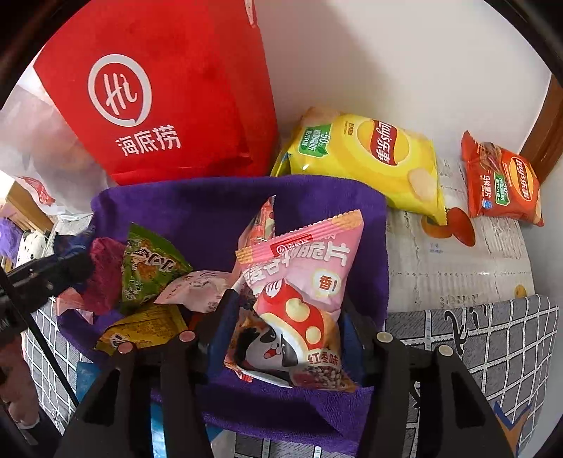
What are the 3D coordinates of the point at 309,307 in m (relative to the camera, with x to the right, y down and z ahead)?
(0.010, 0.028, 0.087)

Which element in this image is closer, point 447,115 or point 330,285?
point 330,285

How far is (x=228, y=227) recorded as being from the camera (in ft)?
0.681

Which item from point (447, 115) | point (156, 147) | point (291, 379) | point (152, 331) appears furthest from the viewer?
point (447, 115)

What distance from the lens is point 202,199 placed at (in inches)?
8.31

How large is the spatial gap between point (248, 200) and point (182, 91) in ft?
0.388

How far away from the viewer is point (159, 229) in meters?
0.217

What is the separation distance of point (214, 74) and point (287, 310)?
15.0 cm

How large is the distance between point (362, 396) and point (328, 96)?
0.297 meters

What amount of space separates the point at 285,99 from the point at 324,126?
75mm

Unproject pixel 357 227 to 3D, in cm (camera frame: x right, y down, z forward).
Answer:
(3.7, -0.6, 10.8)

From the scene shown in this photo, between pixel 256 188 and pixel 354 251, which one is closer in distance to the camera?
pixel 354 251

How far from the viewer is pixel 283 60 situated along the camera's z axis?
0.185m

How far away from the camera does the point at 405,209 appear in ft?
0.646

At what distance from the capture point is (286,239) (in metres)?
0.115

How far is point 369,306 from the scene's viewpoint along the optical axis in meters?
0.132

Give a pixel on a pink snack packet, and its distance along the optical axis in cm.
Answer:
(299, 282), 9.4 cm

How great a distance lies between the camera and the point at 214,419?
112 millimetres
